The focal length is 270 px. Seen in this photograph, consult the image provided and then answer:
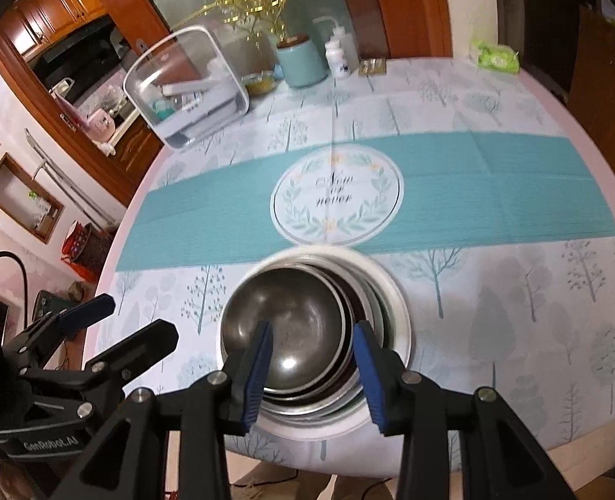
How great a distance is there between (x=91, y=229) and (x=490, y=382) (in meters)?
1.71

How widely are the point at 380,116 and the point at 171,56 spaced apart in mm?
522

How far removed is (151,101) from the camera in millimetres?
493

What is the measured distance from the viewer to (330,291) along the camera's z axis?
21.2 cm

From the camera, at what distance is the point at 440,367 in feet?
0.74

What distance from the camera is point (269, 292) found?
22.7 cm

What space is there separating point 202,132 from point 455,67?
69.5 cm

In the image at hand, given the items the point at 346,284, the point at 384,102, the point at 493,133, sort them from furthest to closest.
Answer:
the point at 384,102 > the point at 493,133 > the point at 346,284

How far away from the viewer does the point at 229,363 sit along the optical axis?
8.8 centimetres

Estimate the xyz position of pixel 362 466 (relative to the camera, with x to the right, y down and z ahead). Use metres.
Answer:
(0.055, 0.220, 0.197)

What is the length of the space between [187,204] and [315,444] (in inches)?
18.67

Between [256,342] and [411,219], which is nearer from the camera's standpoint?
[256,342]

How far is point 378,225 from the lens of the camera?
0.33 m

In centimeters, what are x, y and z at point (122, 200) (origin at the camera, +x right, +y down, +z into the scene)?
(-106.2, -29.5, 121.9)

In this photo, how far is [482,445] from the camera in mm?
43

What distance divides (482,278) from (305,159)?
0.34m

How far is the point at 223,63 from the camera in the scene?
1.618ft

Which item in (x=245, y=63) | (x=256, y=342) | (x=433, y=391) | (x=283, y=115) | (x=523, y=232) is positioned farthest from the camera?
(x=245, y=63)

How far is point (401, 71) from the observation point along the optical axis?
0.53 m

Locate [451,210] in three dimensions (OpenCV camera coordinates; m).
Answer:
(0.189, -0.054, 0.308)

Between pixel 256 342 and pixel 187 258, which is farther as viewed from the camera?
pixel 187 258

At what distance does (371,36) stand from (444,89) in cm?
30.8

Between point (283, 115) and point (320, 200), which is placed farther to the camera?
point (283, 115)
